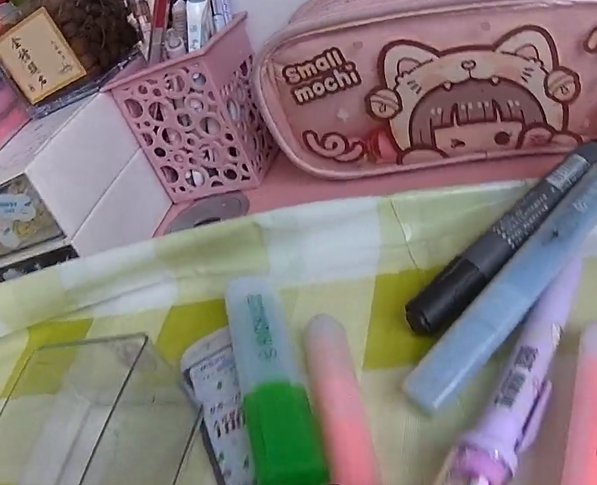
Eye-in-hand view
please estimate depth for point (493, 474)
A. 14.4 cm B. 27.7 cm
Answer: A.
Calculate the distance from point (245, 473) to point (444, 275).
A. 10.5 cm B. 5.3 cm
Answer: A.
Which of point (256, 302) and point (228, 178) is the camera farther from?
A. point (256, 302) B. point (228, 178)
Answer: B.
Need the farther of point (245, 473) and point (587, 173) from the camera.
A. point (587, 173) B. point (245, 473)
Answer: A.
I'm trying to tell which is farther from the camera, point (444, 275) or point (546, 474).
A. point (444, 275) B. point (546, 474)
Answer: A.
